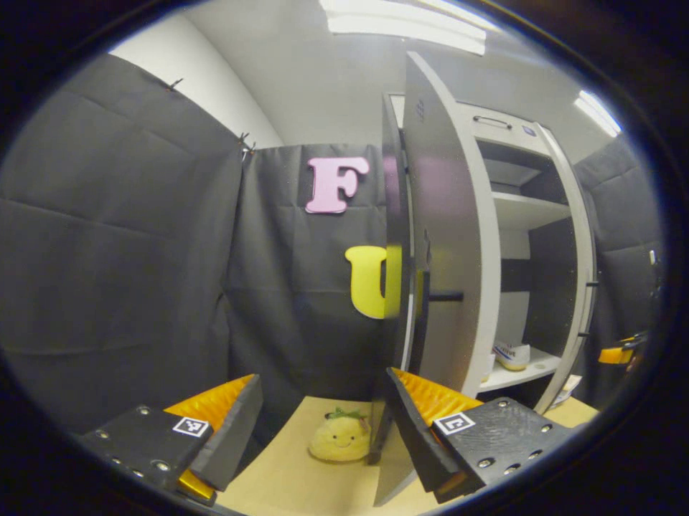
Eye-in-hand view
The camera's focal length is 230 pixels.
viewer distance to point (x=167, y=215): 0.586 meters
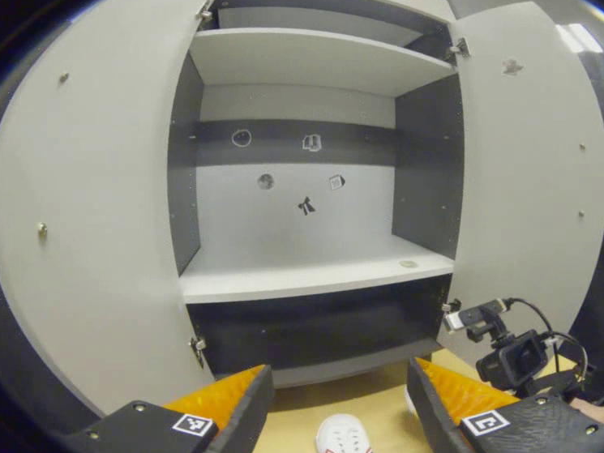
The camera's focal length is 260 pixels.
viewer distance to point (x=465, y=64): 0.338 meters
